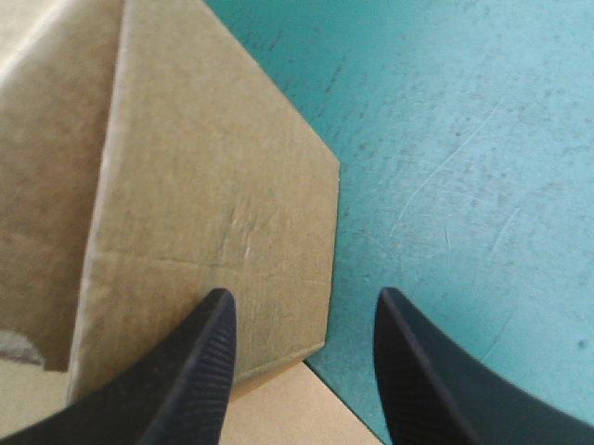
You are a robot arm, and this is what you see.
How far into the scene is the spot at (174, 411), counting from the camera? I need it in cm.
7.0cm.

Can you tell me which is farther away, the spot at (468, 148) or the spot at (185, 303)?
The spot at (468, 148).

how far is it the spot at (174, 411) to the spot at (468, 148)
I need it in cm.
21.4cm.

